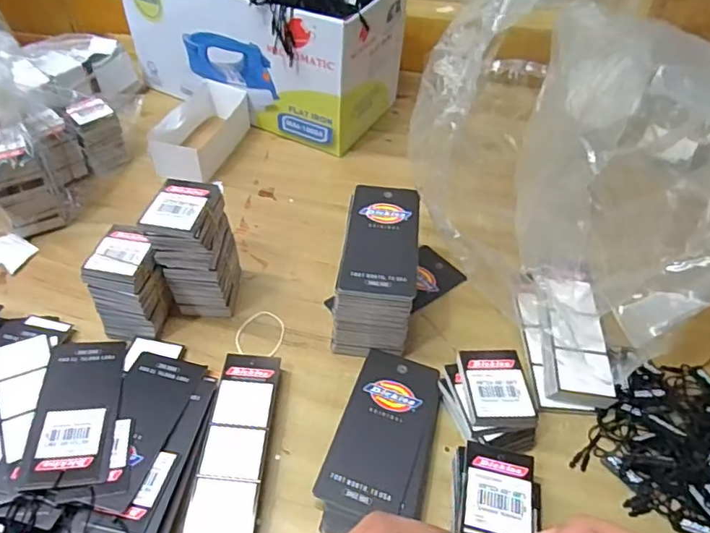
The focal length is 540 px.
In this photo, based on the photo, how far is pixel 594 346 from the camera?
1.250ft

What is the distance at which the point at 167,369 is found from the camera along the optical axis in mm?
359

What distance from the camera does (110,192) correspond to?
50.9cm

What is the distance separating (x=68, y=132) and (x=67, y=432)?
294 mm

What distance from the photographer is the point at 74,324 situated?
0.393 metres

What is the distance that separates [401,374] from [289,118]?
12.12 inches

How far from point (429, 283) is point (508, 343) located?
0.251 ft

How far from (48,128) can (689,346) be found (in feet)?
1.801

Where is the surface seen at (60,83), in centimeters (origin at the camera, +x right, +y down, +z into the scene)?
(-29.2, -18.1, 51.5)

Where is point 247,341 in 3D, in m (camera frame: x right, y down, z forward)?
(-0.080, 0.055, 0.391)

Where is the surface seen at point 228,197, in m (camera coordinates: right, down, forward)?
(-0.120, -0.064, 0.500)

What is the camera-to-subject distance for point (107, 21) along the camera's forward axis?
75.6 centimetres

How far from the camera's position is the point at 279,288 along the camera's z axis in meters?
0.431

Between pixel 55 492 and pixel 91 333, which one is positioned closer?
pixel 55 492

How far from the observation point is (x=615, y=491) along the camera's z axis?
33.3cm

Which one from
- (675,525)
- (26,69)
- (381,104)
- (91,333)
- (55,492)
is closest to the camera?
(55,492)

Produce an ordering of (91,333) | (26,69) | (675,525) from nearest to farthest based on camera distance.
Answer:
(675,525)
(91,333)
(26,69)

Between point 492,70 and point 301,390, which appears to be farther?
point 492,70

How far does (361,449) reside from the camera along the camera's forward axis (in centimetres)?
32.5

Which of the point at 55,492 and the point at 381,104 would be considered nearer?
the point at 55,492

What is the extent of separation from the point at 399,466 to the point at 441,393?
0.205 ft

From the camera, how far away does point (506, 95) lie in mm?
618

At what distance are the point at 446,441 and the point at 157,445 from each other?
18.0 cm
